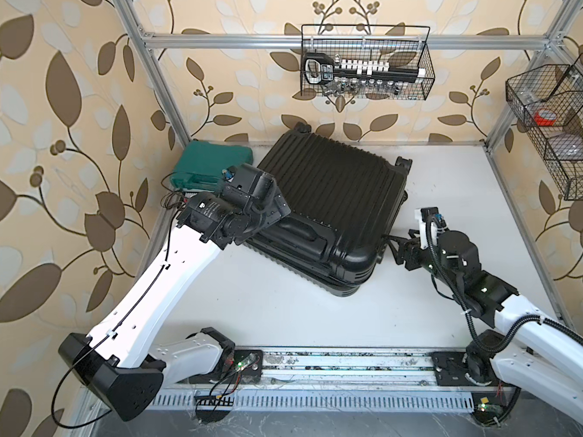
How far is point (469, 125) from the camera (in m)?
1.204
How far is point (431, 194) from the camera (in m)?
1.085
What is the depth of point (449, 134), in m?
1.243
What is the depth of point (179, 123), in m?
1.179
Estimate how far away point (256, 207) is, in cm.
56.3
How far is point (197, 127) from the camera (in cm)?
123.1
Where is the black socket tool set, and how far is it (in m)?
(334, 77), 0.886 m
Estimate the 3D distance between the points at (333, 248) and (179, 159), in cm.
71.4
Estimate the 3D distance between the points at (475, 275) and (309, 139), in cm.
56.0
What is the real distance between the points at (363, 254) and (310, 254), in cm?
12.2
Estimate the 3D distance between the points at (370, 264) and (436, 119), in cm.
68.9
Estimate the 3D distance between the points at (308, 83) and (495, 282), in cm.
68.1
